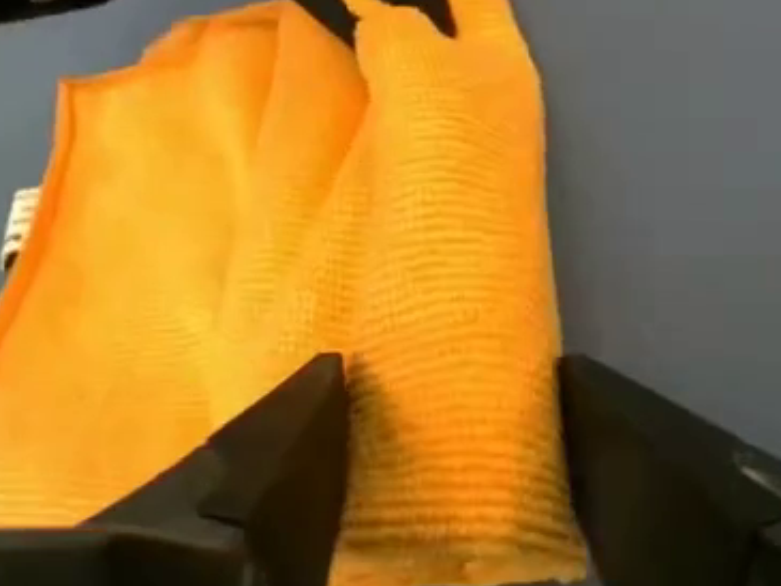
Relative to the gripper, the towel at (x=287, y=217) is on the left.
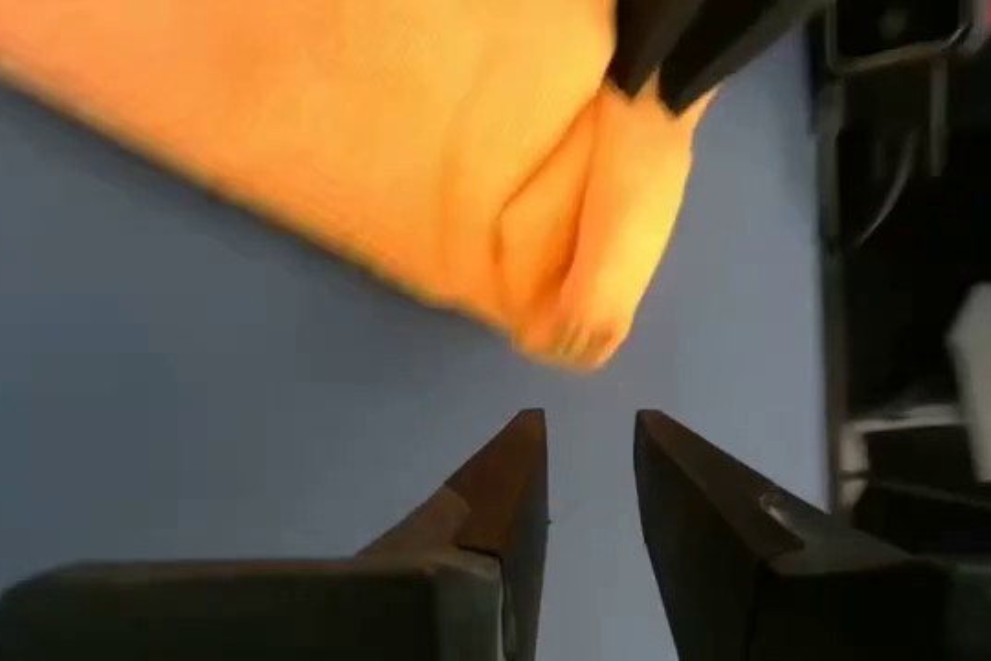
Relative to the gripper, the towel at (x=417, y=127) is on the left.
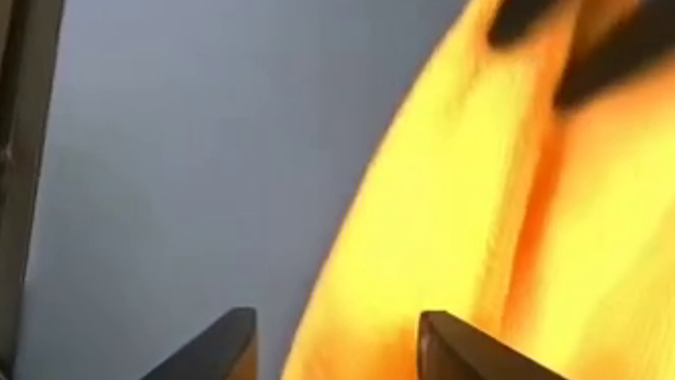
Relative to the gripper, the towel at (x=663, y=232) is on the right.
